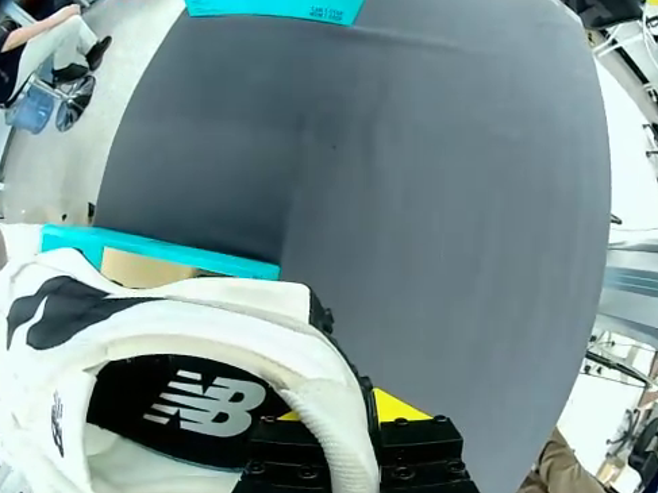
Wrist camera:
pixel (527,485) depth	80.8 centimetres
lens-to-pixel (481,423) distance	38.6 centimetres
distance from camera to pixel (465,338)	38.2 centimetres
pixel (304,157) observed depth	36.7 centimetres
